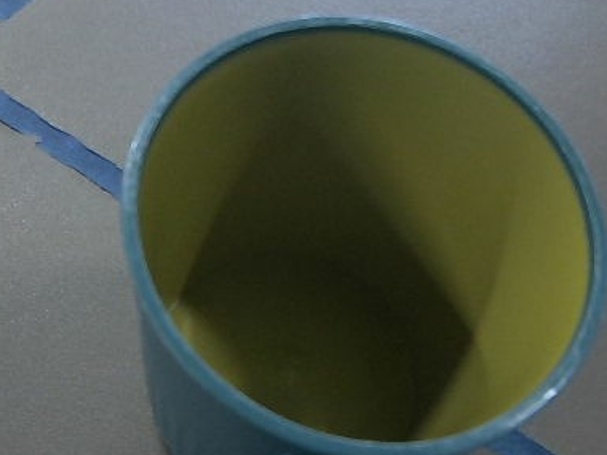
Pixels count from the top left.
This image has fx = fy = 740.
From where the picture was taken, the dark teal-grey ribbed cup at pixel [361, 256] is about 8.1 inches away.
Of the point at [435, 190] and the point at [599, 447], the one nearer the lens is the point at [435, 190].
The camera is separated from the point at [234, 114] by 6.0 inches.
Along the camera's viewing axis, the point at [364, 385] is 8.1 inches out.
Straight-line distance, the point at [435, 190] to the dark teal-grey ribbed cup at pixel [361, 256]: 1.6 inches.
